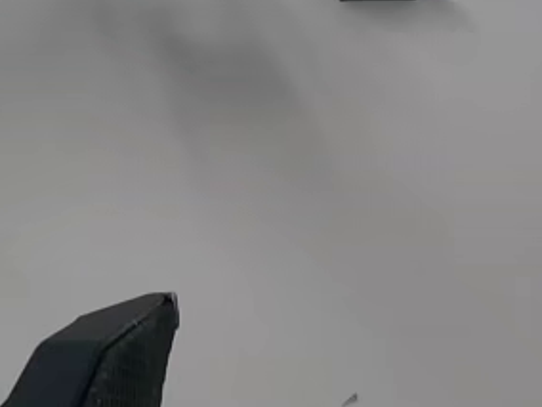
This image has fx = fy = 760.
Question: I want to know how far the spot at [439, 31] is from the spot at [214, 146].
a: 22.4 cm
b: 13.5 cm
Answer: b: 13.5 cm

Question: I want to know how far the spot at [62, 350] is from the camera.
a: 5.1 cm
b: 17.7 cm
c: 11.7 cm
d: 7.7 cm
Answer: d: 7.7 cm

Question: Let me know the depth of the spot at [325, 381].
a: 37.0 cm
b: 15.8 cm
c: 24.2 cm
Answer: c: 24.2 cm

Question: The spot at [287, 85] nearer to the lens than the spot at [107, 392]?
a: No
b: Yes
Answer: a: No

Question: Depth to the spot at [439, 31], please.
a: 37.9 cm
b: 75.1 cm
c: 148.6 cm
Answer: a: 37.9 cm

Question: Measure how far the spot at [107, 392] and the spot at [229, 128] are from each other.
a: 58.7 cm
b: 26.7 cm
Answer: b: 26.7 cm

